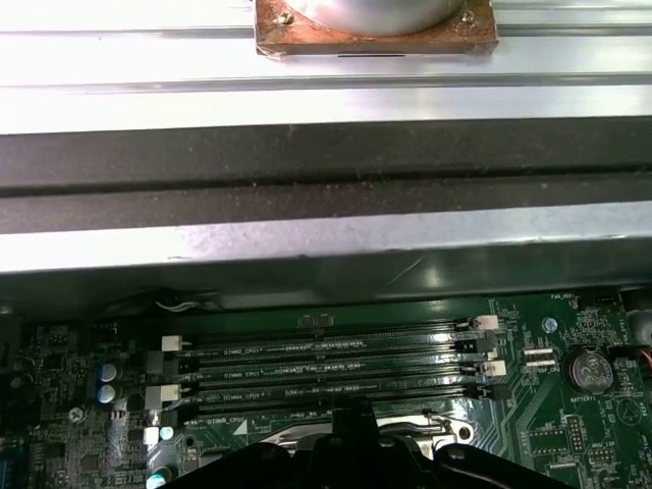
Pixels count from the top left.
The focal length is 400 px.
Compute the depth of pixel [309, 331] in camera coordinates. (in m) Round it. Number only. 0.19
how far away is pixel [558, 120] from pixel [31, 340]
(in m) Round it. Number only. 0.22
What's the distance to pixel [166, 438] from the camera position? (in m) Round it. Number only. 0.17
